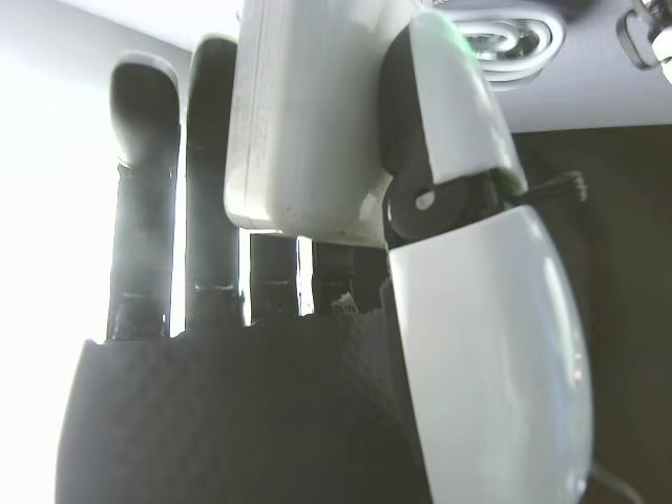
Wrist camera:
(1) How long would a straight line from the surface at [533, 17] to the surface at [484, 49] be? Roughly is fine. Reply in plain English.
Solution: About 4cm, straight-line.
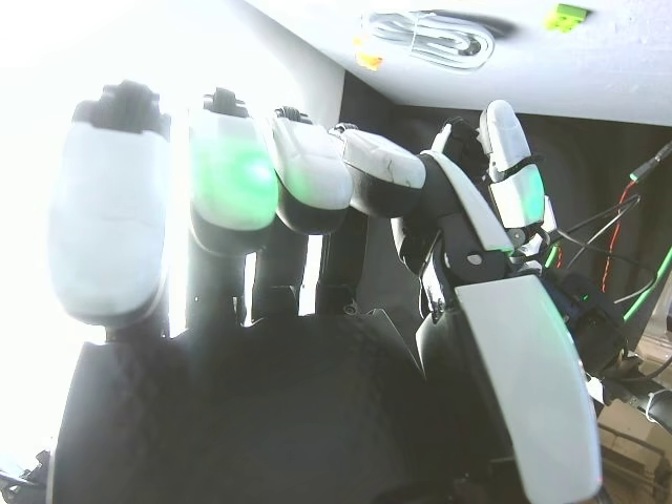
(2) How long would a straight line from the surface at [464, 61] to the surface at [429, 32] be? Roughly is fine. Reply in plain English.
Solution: About 6cm, straight-line.
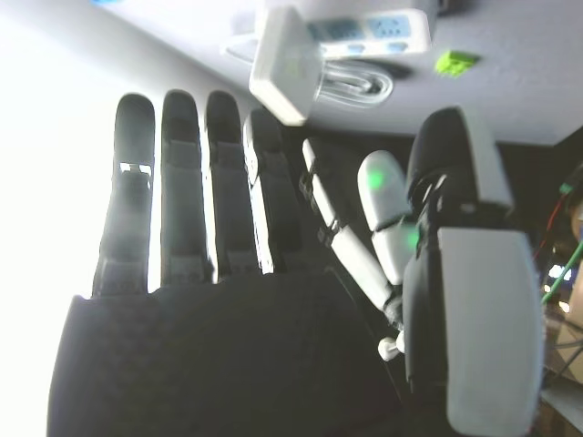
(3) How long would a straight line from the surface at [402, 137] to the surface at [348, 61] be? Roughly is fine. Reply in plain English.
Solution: About 41cm, straight-line.
